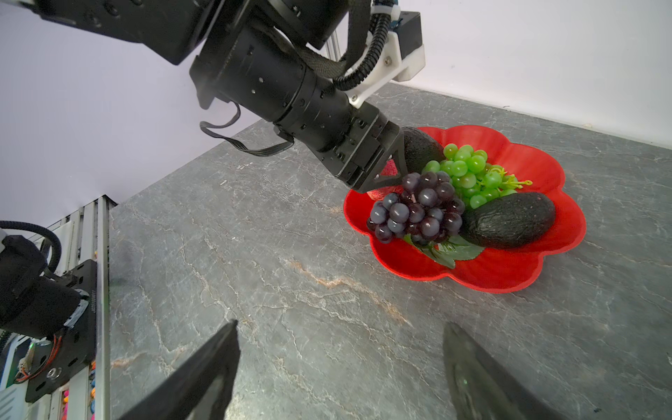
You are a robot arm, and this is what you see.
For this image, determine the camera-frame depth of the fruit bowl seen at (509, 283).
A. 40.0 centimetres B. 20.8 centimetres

B

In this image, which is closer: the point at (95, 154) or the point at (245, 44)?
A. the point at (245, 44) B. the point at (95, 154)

A

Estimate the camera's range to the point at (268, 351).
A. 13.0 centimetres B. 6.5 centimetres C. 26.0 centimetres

C

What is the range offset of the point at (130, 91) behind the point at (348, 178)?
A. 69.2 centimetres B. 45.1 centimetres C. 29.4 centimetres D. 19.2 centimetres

C

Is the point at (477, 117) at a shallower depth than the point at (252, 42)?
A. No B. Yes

A

